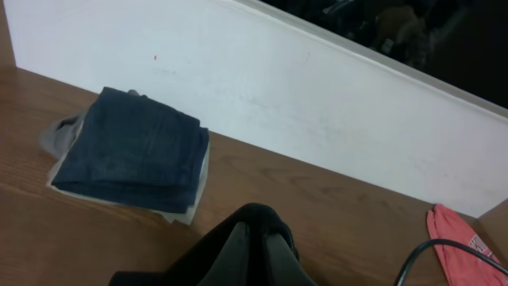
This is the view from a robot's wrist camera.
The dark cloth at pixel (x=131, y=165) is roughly 23.7 cm across.
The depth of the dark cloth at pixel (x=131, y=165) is 49.4 cm.
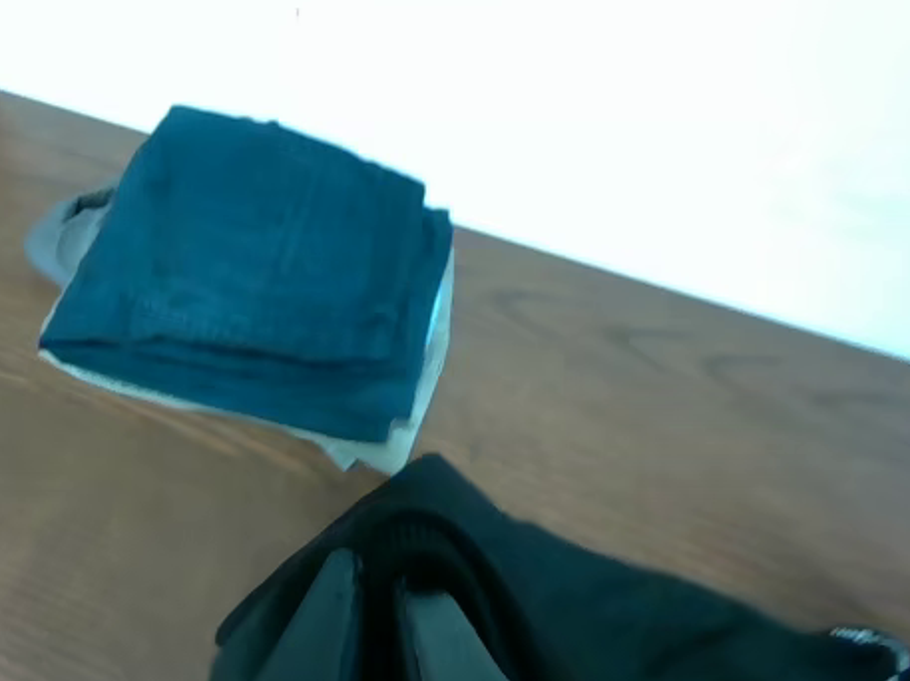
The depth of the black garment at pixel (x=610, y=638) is 39.2 cm.
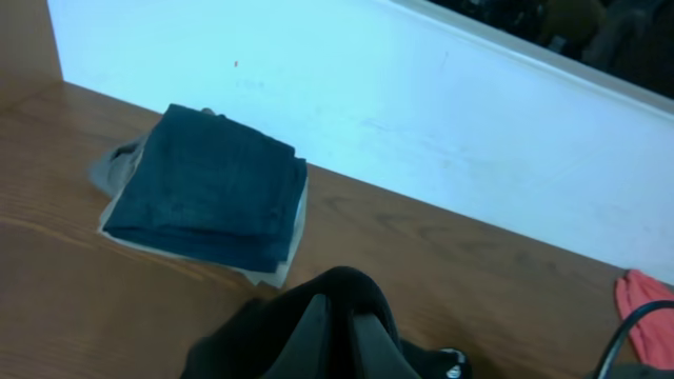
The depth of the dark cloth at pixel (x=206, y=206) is 49.4 cm.
